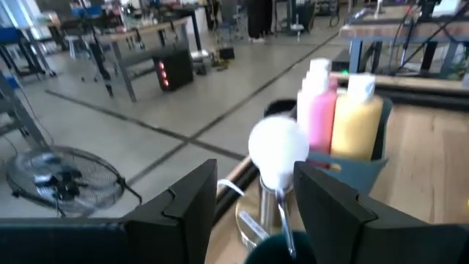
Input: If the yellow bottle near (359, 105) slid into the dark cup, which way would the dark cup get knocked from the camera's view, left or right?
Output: Left
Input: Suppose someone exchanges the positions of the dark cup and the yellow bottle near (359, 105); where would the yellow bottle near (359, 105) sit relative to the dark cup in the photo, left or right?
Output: Left
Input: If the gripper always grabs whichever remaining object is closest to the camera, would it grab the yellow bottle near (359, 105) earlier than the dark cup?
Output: No
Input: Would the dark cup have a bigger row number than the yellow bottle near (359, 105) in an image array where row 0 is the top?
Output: Yes
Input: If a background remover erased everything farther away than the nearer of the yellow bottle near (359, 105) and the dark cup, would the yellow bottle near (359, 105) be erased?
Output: Yes
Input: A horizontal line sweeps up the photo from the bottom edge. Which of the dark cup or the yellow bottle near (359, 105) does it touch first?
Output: The dark cup
